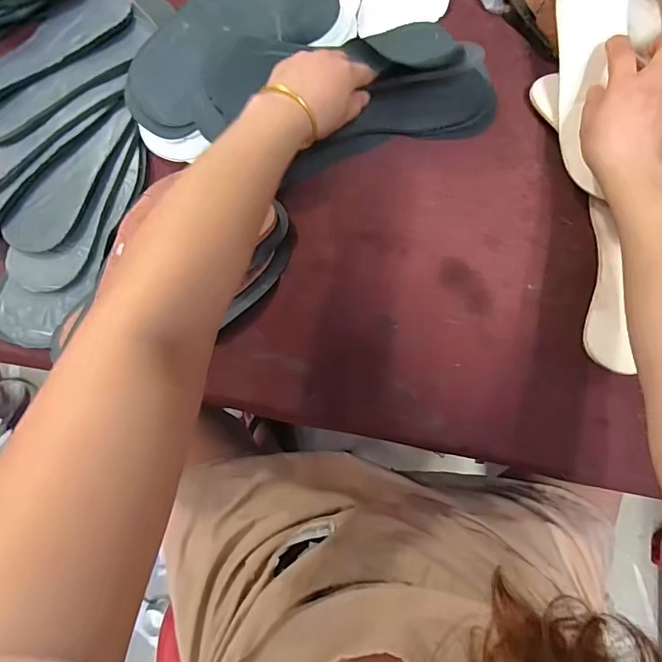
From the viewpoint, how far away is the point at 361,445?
1.072 meters

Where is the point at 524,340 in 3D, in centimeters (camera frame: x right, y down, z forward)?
(19.0, 0.8, 44.1)

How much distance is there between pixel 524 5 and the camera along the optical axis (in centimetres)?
46.1

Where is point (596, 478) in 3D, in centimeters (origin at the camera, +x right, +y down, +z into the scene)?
(24.0, 13.0, 41.9)

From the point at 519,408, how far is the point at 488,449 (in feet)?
0.161

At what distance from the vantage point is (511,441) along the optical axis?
0.425 m

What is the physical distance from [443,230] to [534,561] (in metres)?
0.343

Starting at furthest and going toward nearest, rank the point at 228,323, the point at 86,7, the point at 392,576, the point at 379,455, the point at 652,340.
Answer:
1. the point at 379,455
2. the point at 86,7
3. the point at 228,323
4. the point at 392,576
5. the point at 652,340

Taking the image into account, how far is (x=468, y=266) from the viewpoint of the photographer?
0.448 metres

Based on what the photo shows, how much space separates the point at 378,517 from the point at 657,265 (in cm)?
34.5

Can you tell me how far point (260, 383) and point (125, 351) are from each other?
22.5cm

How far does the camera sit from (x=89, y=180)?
454 mm

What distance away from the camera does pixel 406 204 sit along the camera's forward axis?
464 millimetres

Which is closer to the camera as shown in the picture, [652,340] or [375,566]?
[652,340]

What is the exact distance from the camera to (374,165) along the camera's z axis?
1.553 feet

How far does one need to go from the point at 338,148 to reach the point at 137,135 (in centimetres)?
21.5

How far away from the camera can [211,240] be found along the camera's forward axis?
26.0 centimetres

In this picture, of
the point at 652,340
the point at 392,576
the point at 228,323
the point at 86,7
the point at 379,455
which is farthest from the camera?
the point at 379,455

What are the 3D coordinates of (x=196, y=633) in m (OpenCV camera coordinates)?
(-0.124, 0.277, 0.468)

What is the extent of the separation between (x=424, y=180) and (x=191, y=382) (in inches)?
13.11

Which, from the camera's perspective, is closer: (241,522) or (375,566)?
(375,566)

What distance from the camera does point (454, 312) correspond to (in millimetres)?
444

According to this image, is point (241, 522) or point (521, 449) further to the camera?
point (241, 522)
